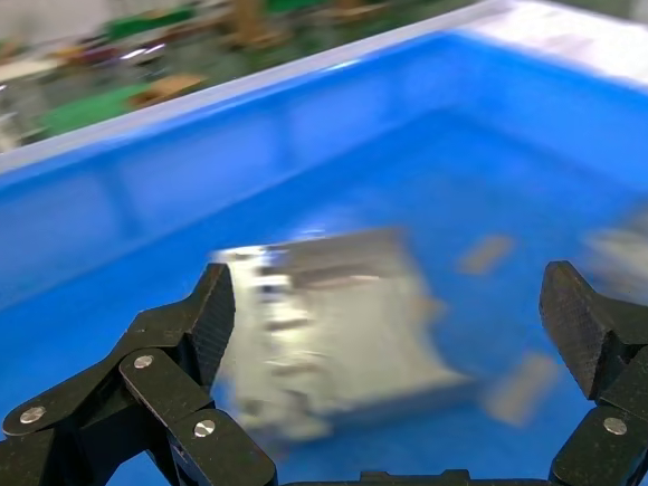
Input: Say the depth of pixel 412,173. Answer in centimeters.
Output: Around 42.4 cm
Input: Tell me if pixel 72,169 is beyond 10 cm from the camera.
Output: Yes
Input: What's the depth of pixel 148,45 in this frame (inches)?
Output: Around 119.7 in
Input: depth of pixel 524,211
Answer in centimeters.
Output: Around 36.7 cm
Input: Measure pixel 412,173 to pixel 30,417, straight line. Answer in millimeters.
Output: Around 367 mm
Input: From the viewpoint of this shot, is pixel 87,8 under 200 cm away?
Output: No
